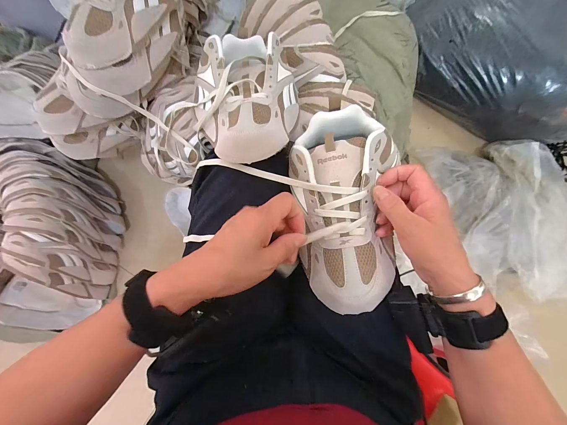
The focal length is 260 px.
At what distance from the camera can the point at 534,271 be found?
59.6 centimetres

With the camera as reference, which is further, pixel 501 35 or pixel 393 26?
pixel 501 35

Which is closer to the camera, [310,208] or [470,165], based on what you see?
[310,208]

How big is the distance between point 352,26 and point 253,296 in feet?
1.875

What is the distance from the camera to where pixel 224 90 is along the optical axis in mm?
335

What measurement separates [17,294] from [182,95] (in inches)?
23.85

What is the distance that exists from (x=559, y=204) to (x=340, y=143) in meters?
0.685

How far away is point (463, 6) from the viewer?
2.006ft

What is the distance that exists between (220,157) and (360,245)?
0.647ft

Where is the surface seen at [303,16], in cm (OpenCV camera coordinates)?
(3.4, -33.8, 43.9)

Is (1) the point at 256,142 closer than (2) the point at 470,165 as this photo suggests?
Yes

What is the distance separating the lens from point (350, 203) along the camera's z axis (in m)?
0.294

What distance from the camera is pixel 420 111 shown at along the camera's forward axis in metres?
0.730

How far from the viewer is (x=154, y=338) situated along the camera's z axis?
214 mm

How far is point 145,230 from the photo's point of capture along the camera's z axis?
0.716 m

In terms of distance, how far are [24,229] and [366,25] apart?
32.50 inches

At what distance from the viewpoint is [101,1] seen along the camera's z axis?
0.345 meters

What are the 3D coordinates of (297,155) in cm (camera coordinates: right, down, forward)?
(1.6, -6.8, 30.6)

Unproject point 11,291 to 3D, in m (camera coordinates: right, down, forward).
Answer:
(-0.610, 0.176, 0.571)

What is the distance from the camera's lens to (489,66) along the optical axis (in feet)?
1.974

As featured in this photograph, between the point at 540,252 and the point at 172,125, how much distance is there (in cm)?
84.2

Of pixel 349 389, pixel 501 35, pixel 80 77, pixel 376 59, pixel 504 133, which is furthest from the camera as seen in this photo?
pixel 504 133

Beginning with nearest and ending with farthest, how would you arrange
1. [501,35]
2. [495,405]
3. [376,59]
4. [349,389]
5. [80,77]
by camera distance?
1. [495,405]
2. [349,389]
3. [80,77]
4. [376,59]
5. [501,35]
